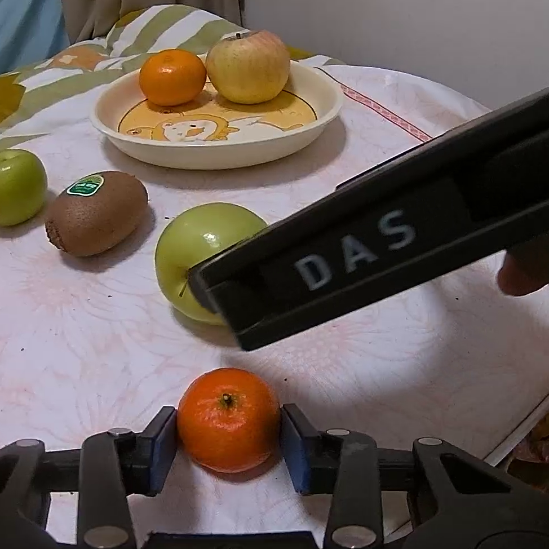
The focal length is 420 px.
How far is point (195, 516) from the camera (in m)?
0.144
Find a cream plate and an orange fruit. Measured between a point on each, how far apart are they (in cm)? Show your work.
Cream plate: pixel (209, 131), depth ~ 30.4 cm
Orange fruit: pixel (229, 414), depth ~ 13.3 cm
Offset in the image plane ~ 17.8 cm
Depth offset = 30.4 - 13.3 = 17.1 cm
Total distance = sqrt(offset in the image plane**2 + depth offset**2) = sqrt(17.8**2 + 17.1**2) = 24.7 cm
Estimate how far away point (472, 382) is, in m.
0.171
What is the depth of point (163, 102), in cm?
32.3
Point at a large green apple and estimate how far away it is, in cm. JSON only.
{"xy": [9, 185], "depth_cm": 22.5}
